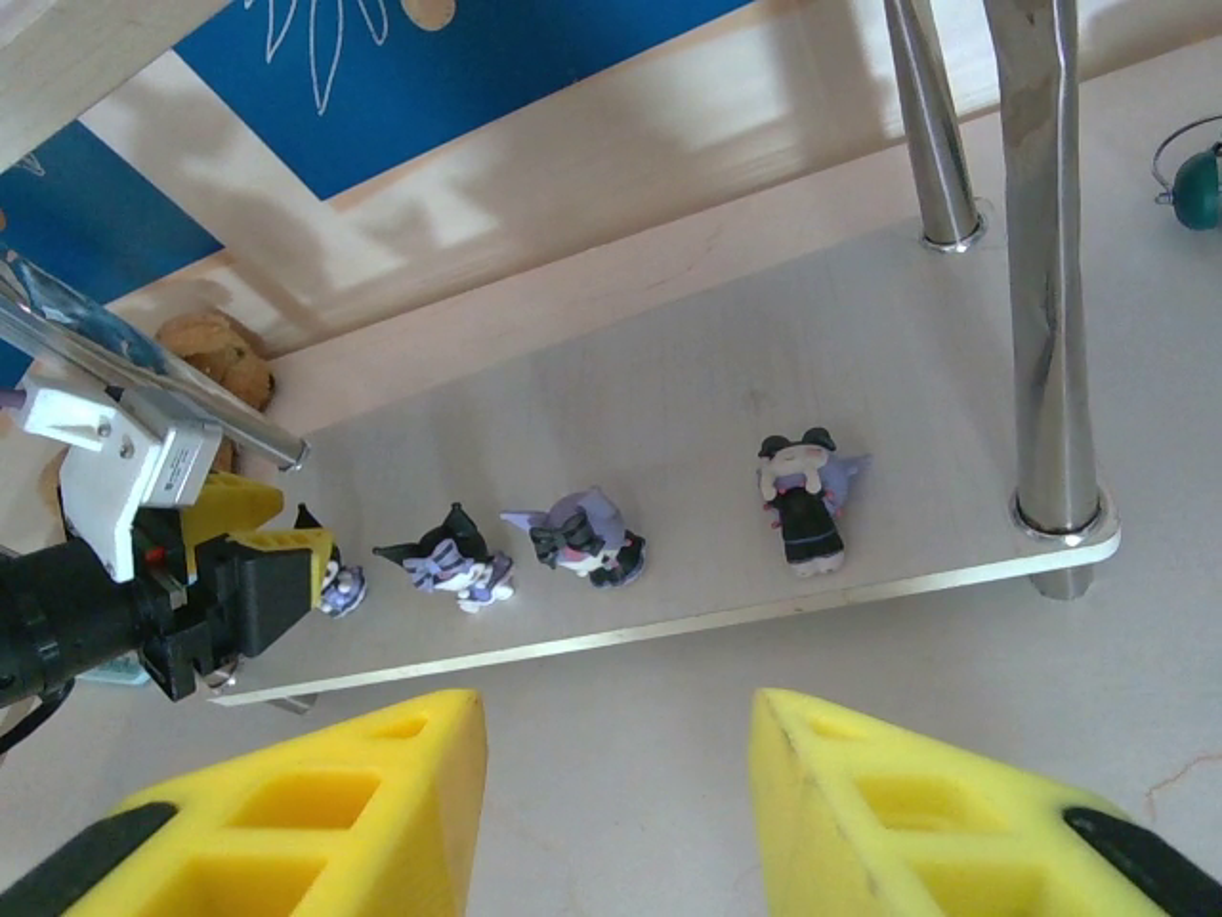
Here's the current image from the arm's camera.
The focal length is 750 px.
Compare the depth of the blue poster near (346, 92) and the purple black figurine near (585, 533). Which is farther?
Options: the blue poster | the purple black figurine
the blue poster
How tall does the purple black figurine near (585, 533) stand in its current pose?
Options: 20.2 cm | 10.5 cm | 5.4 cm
5.4 cm
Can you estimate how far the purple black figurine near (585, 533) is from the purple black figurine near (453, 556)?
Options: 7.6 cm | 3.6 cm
7.6 cm
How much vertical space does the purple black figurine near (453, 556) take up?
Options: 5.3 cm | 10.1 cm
5.3 cm
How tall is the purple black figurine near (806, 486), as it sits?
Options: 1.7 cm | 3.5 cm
3.5 cm
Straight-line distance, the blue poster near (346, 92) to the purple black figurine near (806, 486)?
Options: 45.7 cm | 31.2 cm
45.7 cm
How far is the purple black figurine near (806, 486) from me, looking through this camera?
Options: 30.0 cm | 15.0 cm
30.0 cm
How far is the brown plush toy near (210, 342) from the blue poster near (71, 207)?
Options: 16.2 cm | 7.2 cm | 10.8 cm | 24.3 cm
16.2 cm
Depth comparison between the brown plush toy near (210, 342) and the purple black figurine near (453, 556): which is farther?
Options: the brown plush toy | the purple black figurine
the brown plush toy
